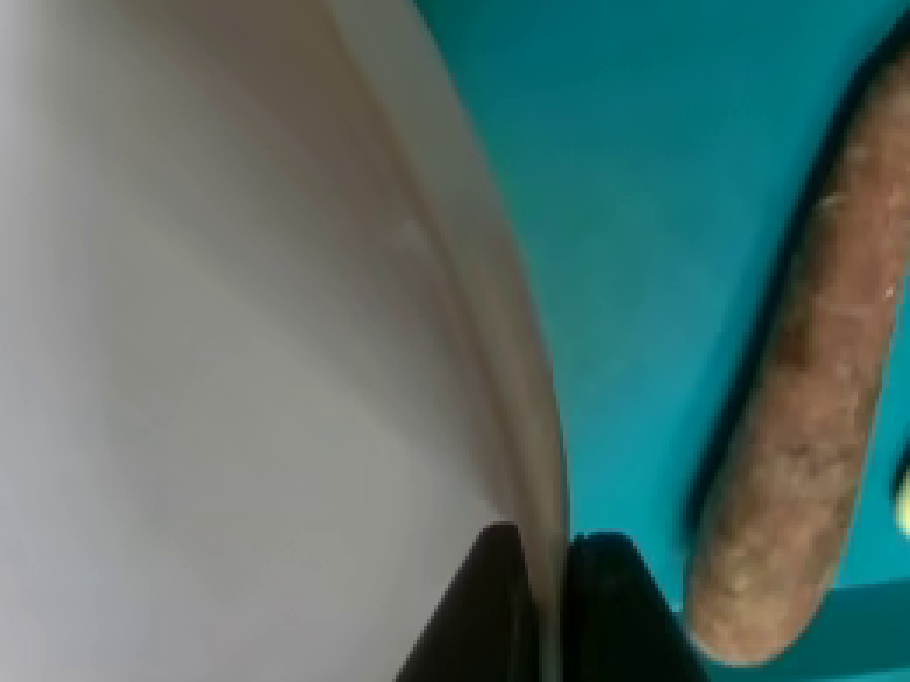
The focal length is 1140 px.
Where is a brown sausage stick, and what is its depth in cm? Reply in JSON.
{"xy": [782, 494], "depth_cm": 19.7}
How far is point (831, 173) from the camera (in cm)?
19.0
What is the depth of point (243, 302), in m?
0.117
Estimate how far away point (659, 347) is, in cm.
21.0
